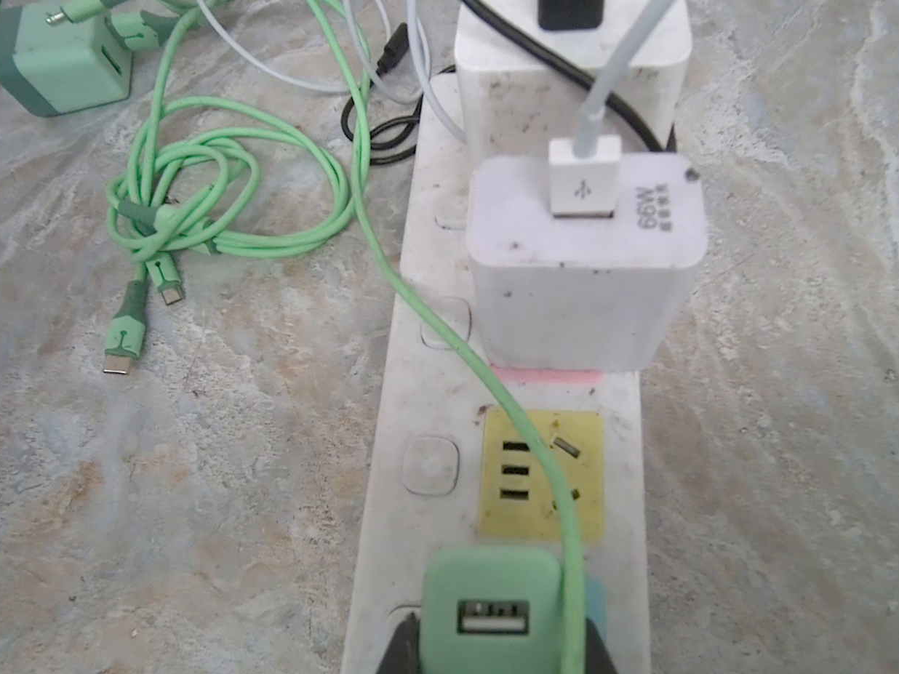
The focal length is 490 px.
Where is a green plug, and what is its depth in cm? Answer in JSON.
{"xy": [130, 321], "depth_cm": 18.9}
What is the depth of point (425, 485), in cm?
13.9
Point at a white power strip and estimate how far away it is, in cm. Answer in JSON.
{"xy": [426, 454], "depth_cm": 14.2}
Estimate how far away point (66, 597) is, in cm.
16.3
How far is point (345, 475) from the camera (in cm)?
17.2
